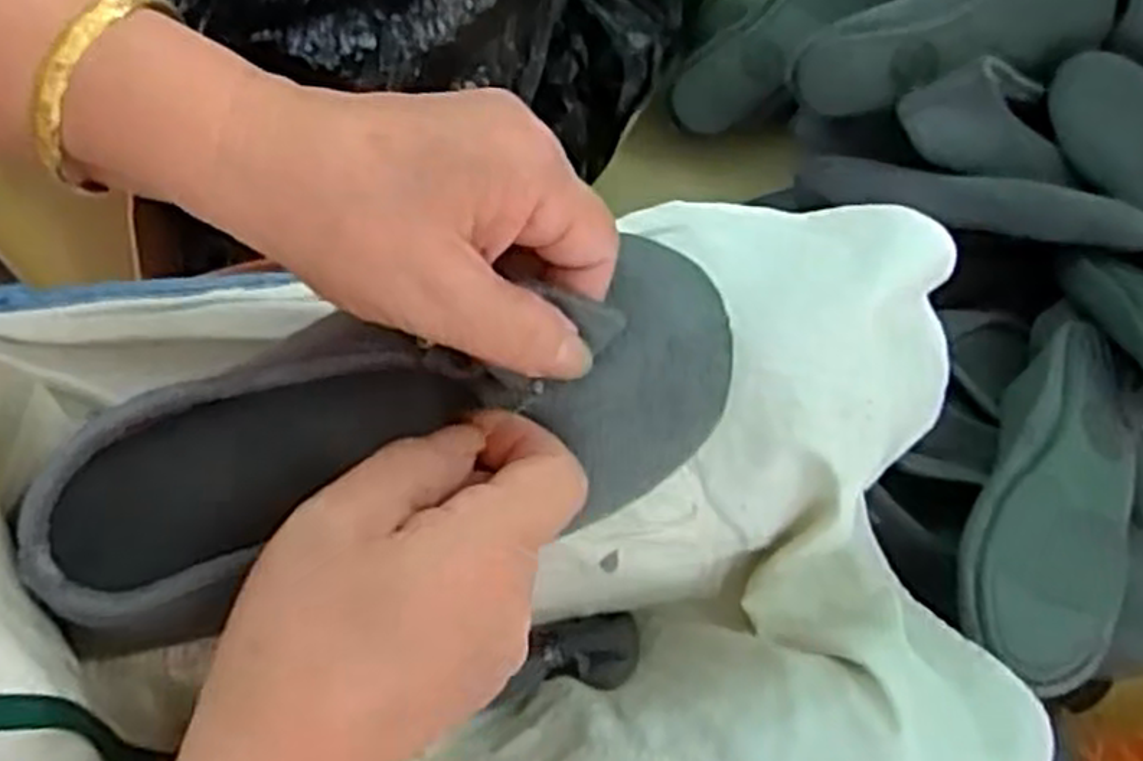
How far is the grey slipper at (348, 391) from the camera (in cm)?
33.0
